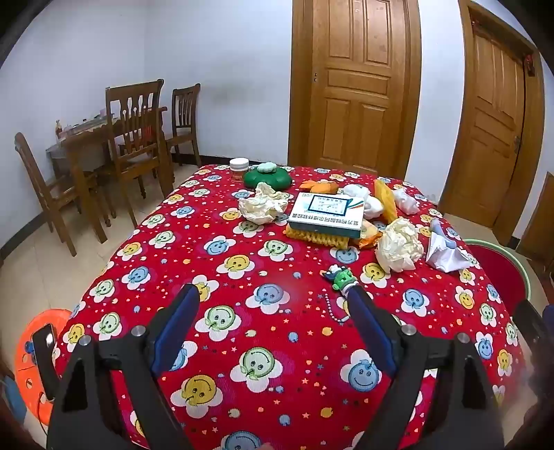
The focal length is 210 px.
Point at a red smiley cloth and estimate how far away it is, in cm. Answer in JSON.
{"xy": [268, 363], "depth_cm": 14.4}
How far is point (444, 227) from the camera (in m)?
0.304
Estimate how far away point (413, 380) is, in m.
0.041
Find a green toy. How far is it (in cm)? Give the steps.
Pixel: (277, 177)
Edge pixels: (245, 174), (291, 178)
Size in the image = √((291 − 245)² + (178 − 174)²) = 46 px
Real size ≈ 9.1 cm
Distance = focal length × real size ÷ size in the image = 210 × 9.1 ÷ 46 = 41.5 cm
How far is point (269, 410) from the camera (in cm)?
11.1
